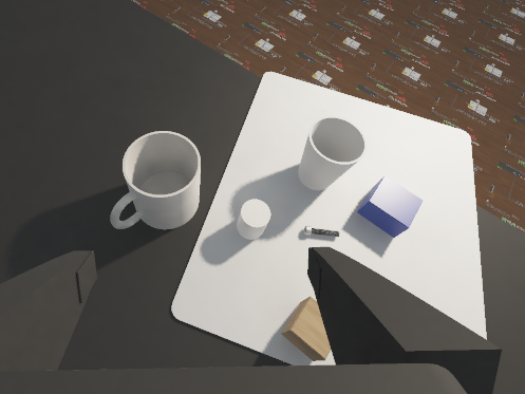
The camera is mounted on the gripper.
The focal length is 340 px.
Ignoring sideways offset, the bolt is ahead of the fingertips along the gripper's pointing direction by 0.297 m.
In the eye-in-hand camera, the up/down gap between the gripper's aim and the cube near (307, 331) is 0.194 m down.
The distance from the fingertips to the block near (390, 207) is 0.392 m.
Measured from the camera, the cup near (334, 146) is 0.487 m away.
